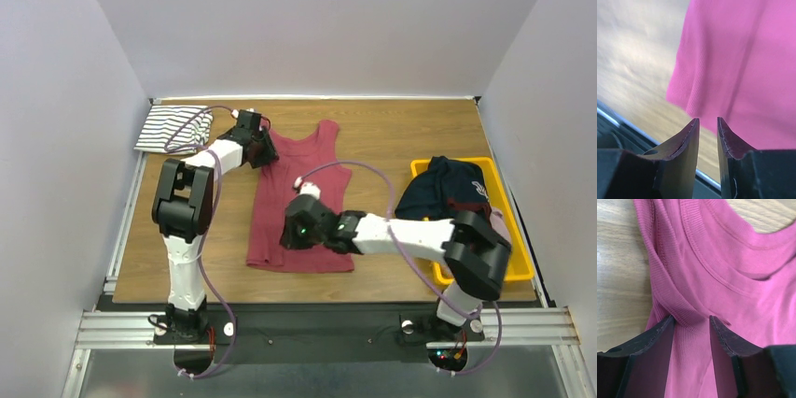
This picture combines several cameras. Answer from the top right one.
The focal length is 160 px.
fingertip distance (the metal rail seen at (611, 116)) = 29 centimeters
